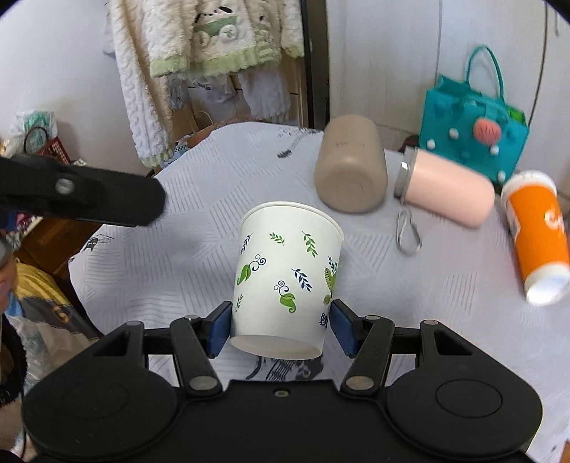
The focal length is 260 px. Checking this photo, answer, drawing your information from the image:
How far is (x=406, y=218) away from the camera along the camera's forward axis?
25.6 centimetres

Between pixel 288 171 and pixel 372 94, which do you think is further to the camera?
pixel 372 94

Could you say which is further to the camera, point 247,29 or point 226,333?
point 247,29

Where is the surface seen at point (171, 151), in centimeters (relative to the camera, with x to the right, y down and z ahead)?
(-40.0, -35.2, 86.8)

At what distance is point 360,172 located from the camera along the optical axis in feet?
0.737

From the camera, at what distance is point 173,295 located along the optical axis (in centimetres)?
22.2

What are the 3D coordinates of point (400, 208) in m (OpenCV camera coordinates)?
(0.133, -0.043, 0.270)

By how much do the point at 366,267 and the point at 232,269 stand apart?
120 mm

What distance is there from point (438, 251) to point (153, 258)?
28.8 centimetres

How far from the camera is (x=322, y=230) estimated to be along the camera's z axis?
140mm

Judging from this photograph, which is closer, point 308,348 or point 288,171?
point 308,348

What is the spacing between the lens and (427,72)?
0.573 meters

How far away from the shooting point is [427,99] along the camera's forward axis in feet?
1.633

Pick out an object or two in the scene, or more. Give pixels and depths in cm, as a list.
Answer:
- paper cup (285, 281): 12.1 cm

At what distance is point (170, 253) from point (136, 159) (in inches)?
52.79

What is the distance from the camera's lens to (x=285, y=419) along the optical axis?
0.153ft

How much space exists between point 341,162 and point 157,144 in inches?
31.48

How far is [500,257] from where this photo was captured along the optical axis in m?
0.216
